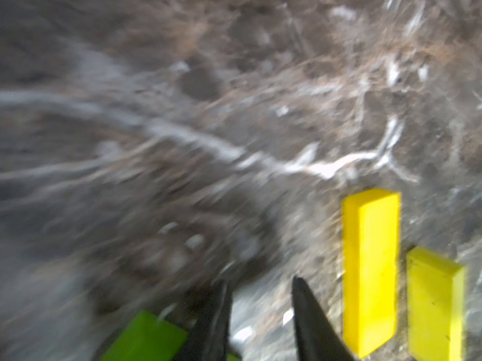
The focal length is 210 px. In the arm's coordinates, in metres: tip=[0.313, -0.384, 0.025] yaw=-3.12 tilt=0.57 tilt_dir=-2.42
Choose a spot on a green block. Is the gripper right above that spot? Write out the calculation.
Green block: at (146, 336)
Spot straight below the gripper: (254, 281)
Gap right in the picture ≈ -0.045 m
Gap up in the picture ≈ -0.004 m
Picture right, in the arm's axes = (cos(yaw), sin(yaw)) = (cos(-3.12), sin(-3.12)) = (-1.000, -0.022)
Picture up, in the arm's axes = (-sin(yaw), cos(yaw)) = (0.022, -1.000)
Move = gap right · picture right + gap up · picture up = -0.045 · (-1.000, -0.022) + (-0.004) · (0.022, -1.000) = (0.045, 0.005) m
Target = tip + move = (0.313, -0.384) + (0.045, 0.005) = (0.358, -0.379) m
Distance to move = √(0.045² + 0.005²) = 0.045 m
Lined up (within 0.02 m)? 0.045 ≥ 0.02, so no
